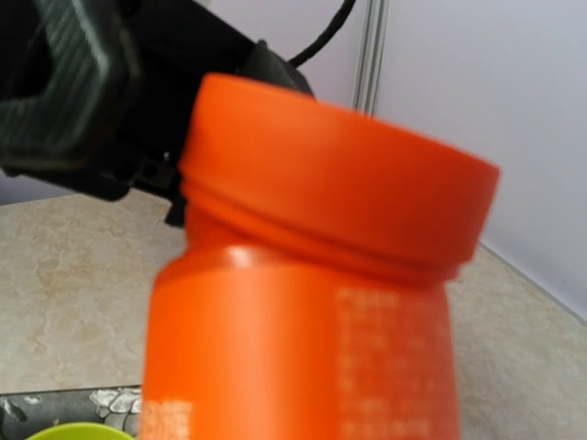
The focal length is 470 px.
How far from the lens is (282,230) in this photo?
0.198 feet

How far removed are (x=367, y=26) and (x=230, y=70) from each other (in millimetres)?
776

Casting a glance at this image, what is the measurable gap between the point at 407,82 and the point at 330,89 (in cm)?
15.2

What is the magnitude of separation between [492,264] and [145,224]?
488mm

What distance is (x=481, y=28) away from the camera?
0.634 meters

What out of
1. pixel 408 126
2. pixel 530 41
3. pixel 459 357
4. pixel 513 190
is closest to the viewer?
pixel 459 357

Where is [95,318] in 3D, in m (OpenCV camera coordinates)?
(-0.204, 0.104, 0.467)

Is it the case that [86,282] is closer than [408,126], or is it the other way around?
[86,282]

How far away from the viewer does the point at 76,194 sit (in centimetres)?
69.7

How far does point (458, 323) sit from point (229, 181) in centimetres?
50.4

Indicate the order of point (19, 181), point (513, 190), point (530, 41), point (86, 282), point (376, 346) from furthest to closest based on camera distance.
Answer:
point (19, 181)
point (513, 190)
point (530, 41)
point (86, 282)
point (376, 346)

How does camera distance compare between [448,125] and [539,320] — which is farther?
[448,125]

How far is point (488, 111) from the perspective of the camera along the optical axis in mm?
655

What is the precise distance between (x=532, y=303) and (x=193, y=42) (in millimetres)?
554

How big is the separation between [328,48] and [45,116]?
0.837 m

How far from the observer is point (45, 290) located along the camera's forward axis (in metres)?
0.496

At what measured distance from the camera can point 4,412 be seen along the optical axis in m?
0.330

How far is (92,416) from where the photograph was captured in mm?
346

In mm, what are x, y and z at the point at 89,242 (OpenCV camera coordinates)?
(-263, 29, 588)

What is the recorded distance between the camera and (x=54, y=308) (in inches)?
18.58

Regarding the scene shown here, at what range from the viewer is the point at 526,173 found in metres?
0.614

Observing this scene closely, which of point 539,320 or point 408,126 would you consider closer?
point 539,320

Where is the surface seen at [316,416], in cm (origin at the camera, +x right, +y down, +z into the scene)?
(0.3, 2.2, 5.0)
